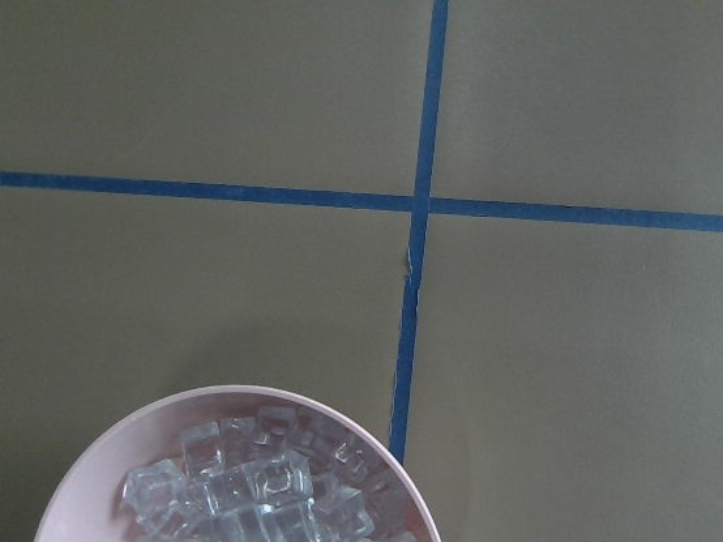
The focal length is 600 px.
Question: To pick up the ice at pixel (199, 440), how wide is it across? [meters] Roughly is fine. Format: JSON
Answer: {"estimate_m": 0.02}

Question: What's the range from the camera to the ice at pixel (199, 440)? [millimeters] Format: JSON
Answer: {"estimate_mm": 328}

